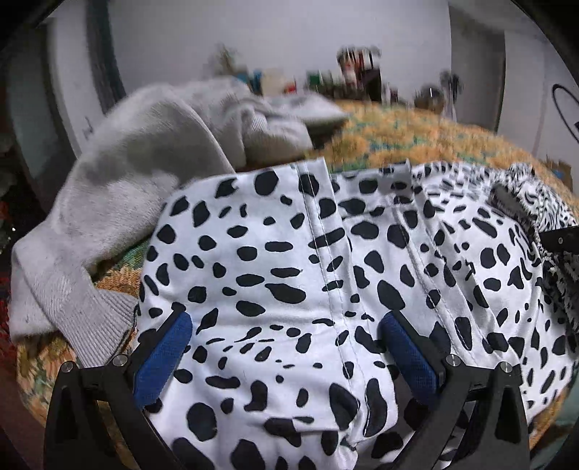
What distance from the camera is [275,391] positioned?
74 mm

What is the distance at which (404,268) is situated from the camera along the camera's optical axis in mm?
127

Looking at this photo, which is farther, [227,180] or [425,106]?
[425,106]

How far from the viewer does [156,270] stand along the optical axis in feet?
0.377

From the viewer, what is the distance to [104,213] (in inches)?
5.70

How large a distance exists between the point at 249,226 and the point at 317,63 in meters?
2.581

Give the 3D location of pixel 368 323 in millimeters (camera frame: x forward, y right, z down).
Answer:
(105, 42, 39)

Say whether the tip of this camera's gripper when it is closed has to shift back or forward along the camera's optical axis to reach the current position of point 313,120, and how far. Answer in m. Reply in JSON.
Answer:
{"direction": "forward", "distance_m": 0.139}

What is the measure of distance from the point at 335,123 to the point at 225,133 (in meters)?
0.170

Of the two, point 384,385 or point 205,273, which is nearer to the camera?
point 384,385

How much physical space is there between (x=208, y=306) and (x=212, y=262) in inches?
0.96

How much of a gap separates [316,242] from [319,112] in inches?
10.20

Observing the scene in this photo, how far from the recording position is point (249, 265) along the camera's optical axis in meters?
0.117

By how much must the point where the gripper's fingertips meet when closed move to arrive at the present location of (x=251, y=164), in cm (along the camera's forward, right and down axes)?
(11.2, -4.2, -12.9)

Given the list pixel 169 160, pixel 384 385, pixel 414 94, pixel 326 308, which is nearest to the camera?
pixel 384 385

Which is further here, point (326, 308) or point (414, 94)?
point (414, 94)

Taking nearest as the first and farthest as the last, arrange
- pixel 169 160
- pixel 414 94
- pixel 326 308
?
1. pixel 326 308
2. pixel 169 160
3. pixel 414 94

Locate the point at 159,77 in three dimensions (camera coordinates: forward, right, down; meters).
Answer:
(1.654, -1.453, -1.909)

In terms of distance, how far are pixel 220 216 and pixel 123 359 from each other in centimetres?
9.3

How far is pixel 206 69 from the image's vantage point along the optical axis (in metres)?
1.724

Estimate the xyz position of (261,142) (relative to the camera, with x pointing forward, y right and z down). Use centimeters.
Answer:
(22.4, -2.9, -11.3)

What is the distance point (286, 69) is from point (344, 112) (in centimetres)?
225.2

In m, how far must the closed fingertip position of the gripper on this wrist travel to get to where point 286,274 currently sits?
0.026

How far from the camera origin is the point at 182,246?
120 mm

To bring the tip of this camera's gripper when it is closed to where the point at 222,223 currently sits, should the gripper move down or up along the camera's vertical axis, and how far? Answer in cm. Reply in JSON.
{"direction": "up", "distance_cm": 4.8}

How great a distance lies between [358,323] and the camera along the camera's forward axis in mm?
104

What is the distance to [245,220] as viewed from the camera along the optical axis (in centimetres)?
12.5
